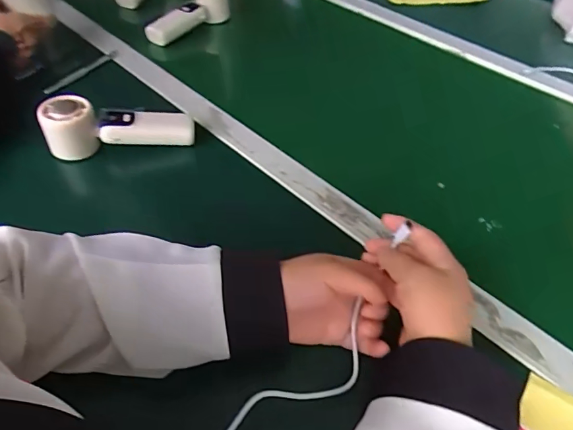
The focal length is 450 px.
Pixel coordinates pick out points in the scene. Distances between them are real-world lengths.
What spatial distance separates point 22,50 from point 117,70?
12.3cm

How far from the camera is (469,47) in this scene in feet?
2.493

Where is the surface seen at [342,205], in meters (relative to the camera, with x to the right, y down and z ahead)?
(0.060, -0.010, 0.486)

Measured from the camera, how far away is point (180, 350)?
33.6 cm

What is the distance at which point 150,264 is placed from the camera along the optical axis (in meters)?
0.351

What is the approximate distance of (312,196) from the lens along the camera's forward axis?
49.5cm

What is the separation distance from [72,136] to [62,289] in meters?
0.238

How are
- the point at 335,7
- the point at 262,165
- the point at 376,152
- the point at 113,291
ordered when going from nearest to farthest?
the point at 113,291 < the point at 262,165 < the point at 335,7 < the point at 376,152

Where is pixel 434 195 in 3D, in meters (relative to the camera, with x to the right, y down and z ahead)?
(0.429, -0.056, 1.313)

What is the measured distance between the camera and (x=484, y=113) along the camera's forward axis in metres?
1.027

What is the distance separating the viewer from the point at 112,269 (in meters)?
0.343

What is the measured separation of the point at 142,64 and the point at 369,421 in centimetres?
58.9

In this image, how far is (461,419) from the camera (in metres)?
0.274

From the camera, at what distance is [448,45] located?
78.3 cm

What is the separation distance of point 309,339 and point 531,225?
121.0cm

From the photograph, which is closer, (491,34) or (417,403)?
(417,403)

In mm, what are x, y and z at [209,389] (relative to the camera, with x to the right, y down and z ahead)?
(-61, 139, 360)

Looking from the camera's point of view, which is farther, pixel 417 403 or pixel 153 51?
pixel 153 51

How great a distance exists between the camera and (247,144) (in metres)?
0.562

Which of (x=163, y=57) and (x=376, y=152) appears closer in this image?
(x=163, y=57)

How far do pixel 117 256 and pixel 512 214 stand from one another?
1297 millimetres

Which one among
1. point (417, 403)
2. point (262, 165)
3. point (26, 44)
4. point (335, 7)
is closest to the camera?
point (417, 403)

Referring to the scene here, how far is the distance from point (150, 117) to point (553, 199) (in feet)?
3.960
